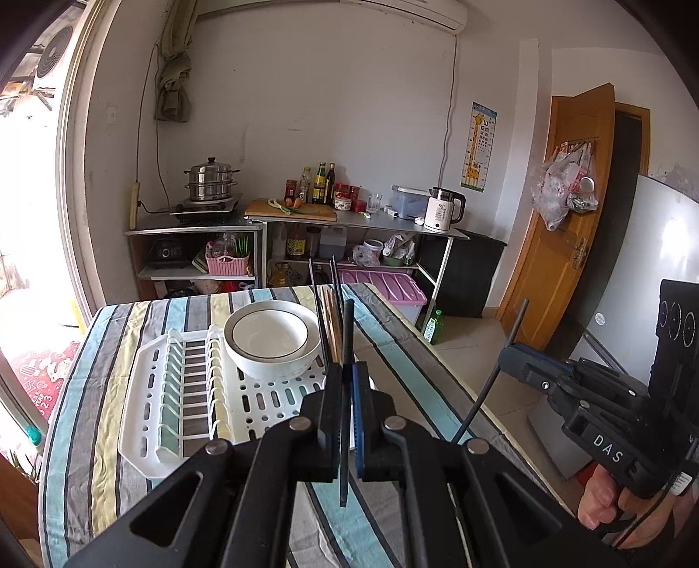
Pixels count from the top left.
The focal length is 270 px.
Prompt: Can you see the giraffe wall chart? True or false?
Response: true

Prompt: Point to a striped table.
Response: [131, 332]

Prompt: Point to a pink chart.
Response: pink chart not visible

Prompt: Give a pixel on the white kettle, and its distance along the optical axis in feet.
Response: [444, 212], 4.3 ft

